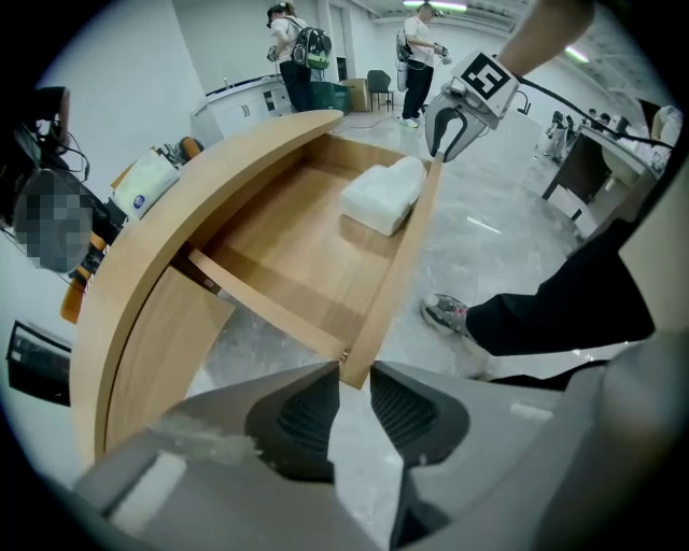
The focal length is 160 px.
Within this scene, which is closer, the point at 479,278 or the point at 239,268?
the point at 239,268

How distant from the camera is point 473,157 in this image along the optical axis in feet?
3.536

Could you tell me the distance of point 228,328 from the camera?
1.674ft

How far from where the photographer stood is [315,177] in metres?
0.294

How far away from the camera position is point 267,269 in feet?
0.651

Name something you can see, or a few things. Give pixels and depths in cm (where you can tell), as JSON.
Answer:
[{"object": "drawer", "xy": [312, 236], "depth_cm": 22.4}, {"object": "curved worktop", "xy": [184, 215]}, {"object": "white folded pack", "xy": [382, 194], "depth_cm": 20.9}]

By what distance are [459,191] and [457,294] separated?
2.357ft

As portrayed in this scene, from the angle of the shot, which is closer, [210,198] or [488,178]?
[210,198]

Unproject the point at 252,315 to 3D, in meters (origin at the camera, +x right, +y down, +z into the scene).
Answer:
(-0.347, 0.131, 0.531)

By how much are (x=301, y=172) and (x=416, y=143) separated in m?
1.672

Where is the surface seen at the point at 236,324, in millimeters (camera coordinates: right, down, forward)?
(-411, 164, 517)

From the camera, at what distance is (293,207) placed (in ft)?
0.831

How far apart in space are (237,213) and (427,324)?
0.563 m

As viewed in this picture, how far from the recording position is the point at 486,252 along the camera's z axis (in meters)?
0.582

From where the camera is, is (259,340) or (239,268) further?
(259,340)

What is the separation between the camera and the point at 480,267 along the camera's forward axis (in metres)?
0.550

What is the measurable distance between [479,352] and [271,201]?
2.242ft

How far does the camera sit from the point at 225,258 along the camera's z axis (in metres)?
0.204
